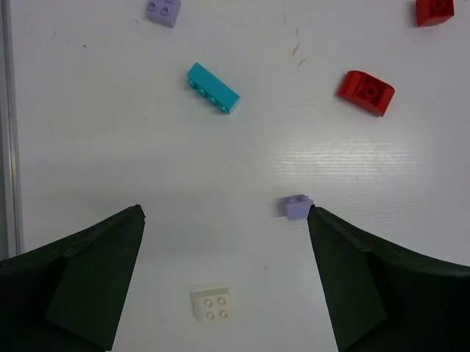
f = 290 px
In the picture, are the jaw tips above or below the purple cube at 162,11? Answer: Below.
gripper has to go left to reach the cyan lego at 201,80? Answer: Yep.
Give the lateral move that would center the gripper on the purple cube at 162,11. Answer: Left 7.9 cm.
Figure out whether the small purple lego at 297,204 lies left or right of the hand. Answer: Right.
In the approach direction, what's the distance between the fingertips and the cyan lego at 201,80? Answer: 21.2 cm.
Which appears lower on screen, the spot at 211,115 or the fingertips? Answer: The fingertips.
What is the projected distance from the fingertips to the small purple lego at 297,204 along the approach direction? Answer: 10.6 cm.
